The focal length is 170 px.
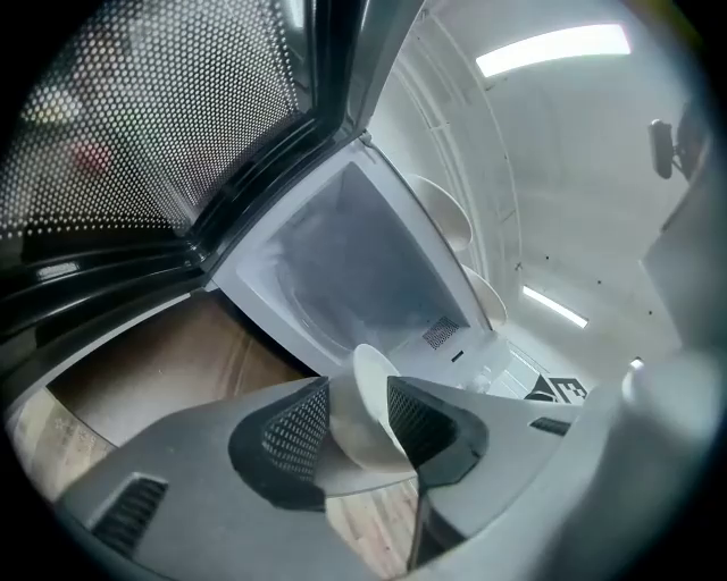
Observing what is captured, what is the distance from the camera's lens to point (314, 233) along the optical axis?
1.298 feet

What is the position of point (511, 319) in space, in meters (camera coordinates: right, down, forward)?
(3.298, 0.641, 3.092)

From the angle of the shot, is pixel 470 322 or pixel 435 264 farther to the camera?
pixel 470 322

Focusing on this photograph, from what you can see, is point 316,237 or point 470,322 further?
point 316,237

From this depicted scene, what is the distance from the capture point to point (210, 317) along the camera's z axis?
0.475 feet

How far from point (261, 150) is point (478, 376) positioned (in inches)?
14.57

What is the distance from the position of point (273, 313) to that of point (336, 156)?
0.602ft

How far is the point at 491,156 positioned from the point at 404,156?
3.930 ft

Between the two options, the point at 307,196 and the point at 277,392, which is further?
the point at 307,196

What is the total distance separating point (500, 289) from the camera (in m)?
3.46

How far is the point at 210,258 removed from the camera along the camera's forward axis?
0.12 metres

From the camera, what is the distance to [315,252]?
1.376 feet

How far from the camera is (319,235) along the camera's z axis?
406 mm

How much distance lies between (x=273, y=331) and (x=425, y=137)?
278.8 cm

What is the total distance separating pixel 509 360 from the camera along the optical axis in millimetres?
231

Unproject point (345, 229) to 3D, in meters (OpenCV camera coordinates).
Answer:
(-0.044, -0.153, 0.411)

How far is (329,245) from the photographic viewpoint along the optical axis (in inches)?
16.63

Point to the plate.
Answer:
(370, 393)
